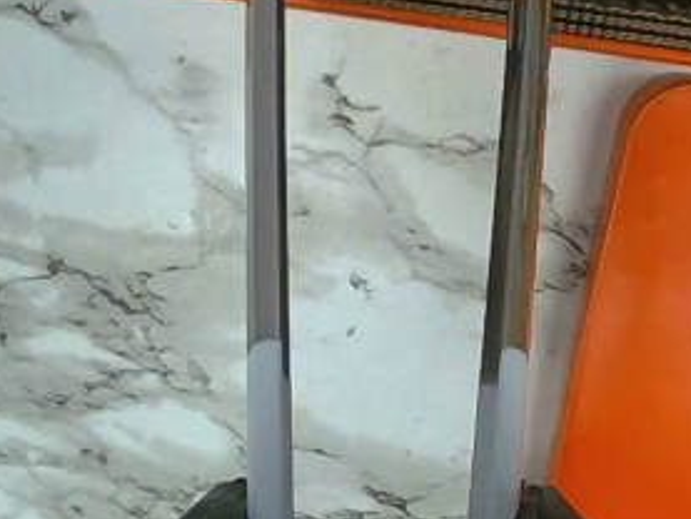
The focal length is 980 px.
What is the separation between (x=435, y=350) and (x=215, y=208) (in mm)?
71

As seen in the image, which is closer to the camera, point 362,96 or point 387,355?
point 362,96

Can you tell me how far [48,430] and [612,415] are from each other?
0.166 m

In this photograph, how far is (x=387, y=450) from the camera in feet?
0.931

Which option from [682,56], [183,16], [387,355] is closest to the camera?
[682,56]

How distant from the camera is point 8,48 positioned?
260 millimetres

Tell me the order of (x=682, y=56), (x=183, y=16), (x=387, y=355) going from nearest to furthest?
(x=682, y=56), (x=183, y=16), (x=387, y=355)

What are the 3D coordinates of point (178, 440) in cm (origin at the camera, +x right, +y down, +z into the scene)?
(-4.9, 5.4, 29.1)

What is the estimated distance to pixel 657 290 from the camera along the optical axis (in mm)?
258

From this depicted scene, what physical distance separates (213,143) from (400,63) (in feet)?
0.172

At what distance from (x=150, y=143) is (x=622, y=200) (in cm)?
12.3

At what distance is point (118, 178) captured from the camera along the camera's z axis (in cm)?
26.8

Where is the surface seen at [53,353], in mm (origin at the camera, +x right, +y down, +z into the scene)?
(-83, 27, 286)

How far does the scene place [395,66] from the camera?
0.250 metres

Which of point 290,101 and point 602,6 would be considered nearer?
point 602,6

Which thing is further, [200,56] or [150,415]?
[150,415]

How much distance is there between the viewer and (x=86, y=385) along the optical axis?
288 millimetres

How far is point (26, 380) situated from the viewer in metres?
0.290

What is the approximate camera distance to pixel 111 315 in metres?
0.280

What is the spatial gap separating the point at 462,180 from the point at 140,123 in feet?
0.275

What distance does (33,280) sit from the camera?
280 mm

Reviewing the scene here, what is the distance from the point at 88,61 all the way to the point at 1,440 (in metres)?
0.117

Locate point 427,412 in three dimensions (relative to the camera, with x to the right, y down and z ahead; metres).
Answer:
(0.024, 0.044, 0.278)
